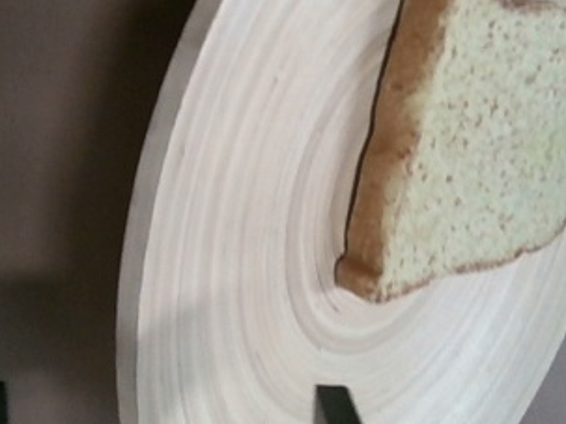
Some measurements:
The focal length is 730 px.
Prompt: Which has more distance from the camera: pixel x=94, y=146 or pixel x=436, y=182? Tell me briefly.
Response: Farther: pixel x=436, y=182

Prompt: How distant is pixel x=436, y=182 from pixel x=120, y=79? Tell me briefly.
Response: Around 12.9 cm, point to point.

Prompt: How far from the camera would you say pixel x=21, y=114 is? Tell me briefly.
Response: That's 17.1 cm.

Prompt: What distance is pixel x=120, y=79 from the camera at? Tell me briefly.
Response: Close to 19.1 cm.

Prompt: Determine whether pixel x=88, y=182 is located at a distance greater than 9 cm from the camera. Write 1 for yes and 0 for no.
Response: 1

Prompt: How far is pixel x=286, y=27 from me, looking through this camera? Tell me briefly.
Response: Close to 19.4 cm.

Prompt: Can you estimate how far pixel x=21, y=114 is from pixel x=88, y=182? Tell me briefly.
Response: Close to 2.9 cm.

